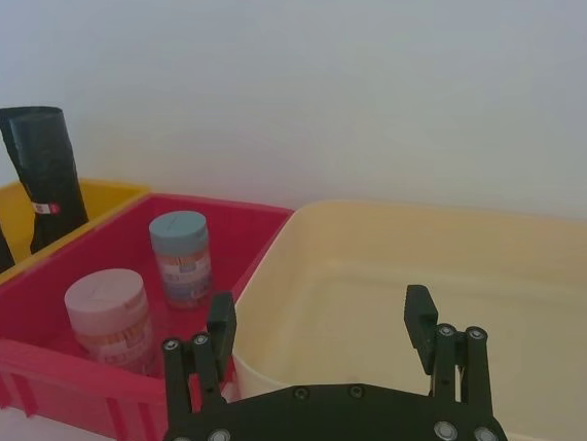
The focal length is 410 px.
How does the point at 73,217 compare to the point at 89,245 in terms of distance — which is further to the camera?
the point at 73,217

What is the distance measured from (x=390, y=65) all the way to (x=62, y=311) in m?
0.359

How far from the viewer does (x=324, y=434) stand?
0.338ft

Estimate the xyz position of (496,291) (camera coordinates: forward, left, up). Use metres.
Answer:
(0.374, -0.191, -0.067)

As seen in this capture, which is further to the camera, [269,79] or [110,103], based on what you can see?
[110,103]

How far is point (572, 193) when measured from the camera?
352 millimetres

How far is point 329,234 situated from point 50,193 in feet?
0.917

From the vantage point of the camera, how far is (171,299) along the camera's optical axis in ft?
1.205

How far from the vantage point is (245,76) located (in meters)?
0.413

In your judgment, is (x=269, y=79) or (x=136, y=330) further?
(x=269, y=79)

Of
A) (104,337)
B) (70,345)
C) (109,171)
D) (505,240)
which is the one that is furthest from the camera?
(109,171)

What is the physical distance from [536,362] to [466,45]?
261mm

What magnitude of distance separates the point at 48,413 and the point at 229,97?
0.319 m

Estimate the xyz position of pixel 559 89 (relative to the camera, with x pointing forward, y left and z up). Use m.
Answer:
(0.323, -0.218, 0.107)

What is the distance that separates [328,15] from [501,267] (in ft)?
0.927

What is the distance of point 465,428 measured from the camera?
0.102 meters

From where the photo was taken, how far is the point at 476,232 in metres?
0.372

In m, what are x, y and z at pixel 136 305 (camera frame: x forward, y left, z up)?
(0.260, 0.101, -0.055)

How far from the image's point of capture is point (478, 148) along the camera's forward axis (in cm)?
36.4

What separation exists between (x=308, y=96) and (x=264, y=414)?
34.0 cm

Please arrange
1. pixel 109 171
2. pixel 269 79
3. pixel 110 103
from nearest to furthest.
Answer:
1. pixel 269 79
2. pixel 110 103
3. pixel 109 171

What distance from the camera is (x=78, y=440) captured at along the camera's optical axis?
0.262m

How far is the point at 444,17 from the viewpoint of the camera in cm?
33.0
